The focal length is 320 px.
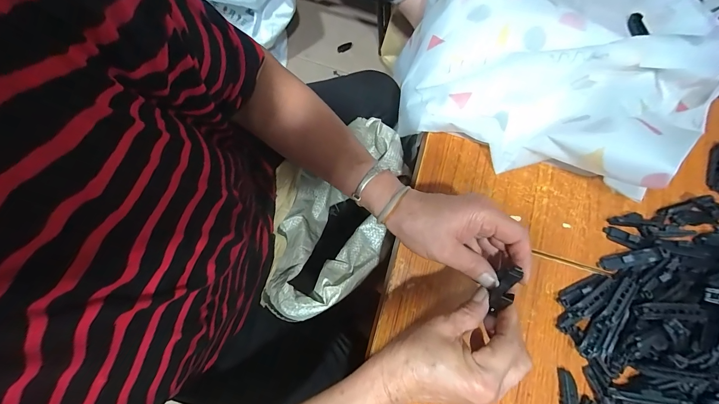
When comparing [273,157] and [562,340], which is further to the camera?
[273,157]

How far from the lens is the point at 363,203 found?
12.33 inches

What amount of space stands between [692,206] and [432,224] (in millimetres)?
397

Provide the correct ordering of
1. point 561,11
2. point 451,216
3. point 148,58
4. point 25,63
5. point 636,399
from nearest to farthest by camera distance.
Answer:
point 25,63 → point 148,58 → point 451,216 → point 636,399 → point 561,11

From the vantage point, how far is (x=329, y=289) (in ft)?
1.47

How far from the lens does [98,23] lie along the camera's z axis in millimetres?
178

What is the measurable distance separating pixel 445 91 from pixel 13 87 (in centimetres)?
38.6

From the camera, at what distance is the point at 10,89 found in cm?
15.4

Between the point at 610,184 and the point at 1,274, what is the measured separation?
59.0 cm

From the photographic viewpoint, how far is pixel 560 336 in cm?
39.0

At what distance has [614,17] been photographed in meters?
0.48

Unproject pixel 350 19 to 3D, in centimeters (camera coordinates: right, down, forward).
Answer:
(-3.0, -62.4, 107.6)

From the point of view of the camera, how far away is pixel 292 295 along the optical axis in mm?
424

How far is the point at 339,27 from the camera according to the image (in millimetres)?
1065

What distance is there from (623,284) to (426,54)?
0.39m

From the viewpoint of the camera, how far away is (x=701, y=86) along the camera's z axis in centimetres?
44.6

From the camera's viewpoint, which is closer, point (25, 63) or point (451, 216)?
point (25, 63)

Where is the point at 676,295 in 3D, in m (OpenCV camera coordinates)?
(0.383, 0.113, 0.380)

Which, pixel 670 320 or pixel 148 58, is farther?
pixel 670 320

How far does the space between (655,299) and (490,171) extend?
24.2cm

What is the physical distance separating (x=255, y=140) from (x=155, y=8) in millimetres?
277

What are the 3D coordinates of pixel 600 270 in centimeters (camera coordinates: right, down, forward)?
(30.7, 8.7, 40.3)

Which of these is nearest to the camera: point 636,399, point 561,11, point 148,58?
point 148,58
